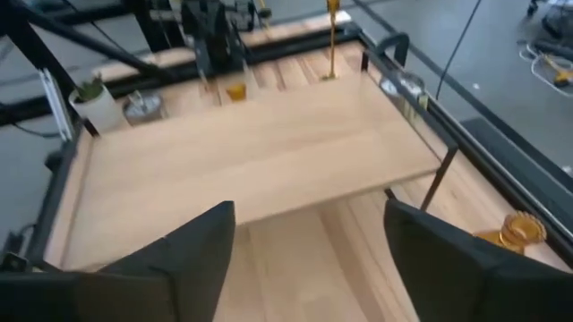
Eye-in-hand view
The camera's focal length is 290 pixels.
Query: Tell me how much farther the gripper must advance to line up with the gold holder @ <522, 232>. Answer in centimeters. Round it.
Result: Close to 17cm.
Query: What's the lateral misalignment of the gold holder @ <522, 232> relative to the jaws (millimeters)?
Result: About 249mm right, I think.
